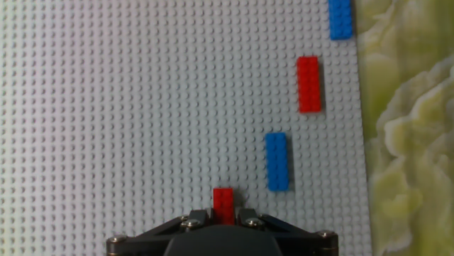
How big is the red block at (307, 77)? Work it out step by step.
Real size: about 4.7 cm
Endpoints: (306, 57), (310, 112)
Size in the image = sqrt((310 - 306)^2 + (112 - 57)^2) = 55 px
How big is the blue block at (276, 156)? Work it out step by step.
Real size: about 4.8 cm
Endpoints: (275, 133), (278, 191)
Size in the image = sqrt((278 - 275)^2 + (191 - 133)^2) = 58 px
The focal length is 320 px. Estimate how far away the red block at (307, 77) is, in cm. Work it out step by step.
Distance = focal length * real size / size in the image = 320 * 4.7 / 55 = 27.3 cm
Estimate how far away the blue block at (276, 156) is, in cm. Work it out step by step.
Distance = focal length * real size / size in the image = 320 * 4.8 / 58 = 26.5 cm
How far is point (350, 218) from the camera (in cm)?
27.4
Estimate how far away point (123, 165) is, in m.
0.27
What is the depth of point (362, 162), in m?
0.28
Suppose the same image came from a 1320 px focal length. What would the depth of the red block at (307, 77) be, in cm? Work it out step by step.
Distance = focal length * real size / size in the image = 1320 * 4.7 / 55 = 112.8 cm
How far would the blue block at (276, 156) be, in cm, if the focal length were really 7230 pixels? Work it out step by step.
Distance = focal length * real size / size in the image = 7230 * 4.8 / 58 = 598.3 cm
